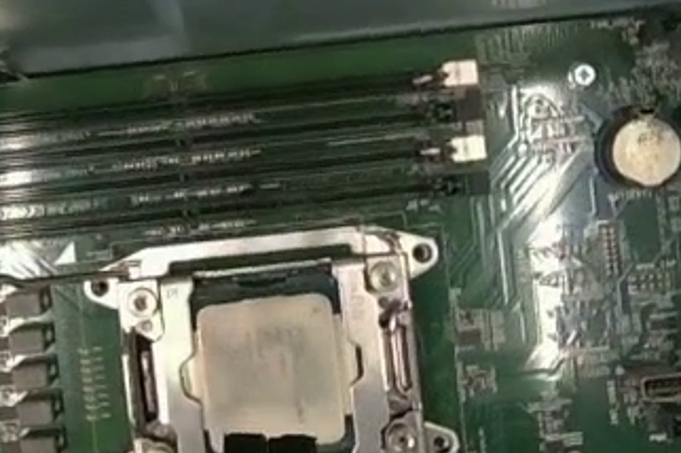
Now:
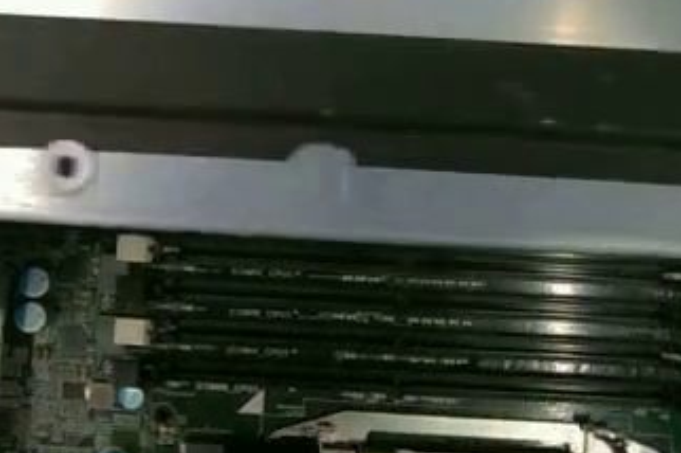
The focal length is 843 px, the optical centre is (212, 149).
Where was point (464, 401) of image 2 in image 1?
[250, 221]
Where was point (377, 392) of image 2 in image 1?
[173, 226]
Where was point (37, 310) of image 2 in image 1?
out of view
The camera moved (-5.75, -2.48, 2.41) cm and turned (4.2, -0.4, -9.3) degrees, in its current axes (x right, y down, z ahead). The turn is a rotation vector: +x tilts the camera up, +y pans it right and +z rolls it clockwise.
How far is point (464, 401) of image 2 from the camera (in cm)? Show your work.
Match in image 1: (250, 221)
Lens distortion: small
Corrected for the turn = (250, 221) rotated by (-4.2, 0.4, 9.3) degrees = (239, 289)
Disparity in x = 239 - 464 = -225 px
Pixels from centre = 239 - 212 = 27 px
Depth = (focal length * move right - pixels from centre * move ahead) / disparity = (843 * (-5.75) - 27 * 2.41) / (-225) = (-4847.25 - 65.07) / (-225) = -4912.32 / (-225) = 21.8 cm
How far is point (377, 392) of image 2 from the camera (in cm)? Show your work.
Match in image 1: (173, 226)
Lens distortion: small
Corrected for the turn = (173, 226) rotated by (-4.2, 0.4, 9.3) degrees = (161, 282)
Disparity in x = 161 - 377 = -216 px
Pixels from centre = 161 - 212 = -51 px
Depth = (focal length * move right - pixels from centre * move ahead) / disparity = (843 * (-5.75) - (-51) * 2.41) / (-216) = (-4847.25 - (-122.91)) / (-216) = -4724.34 / (-216) = 21.9 cm
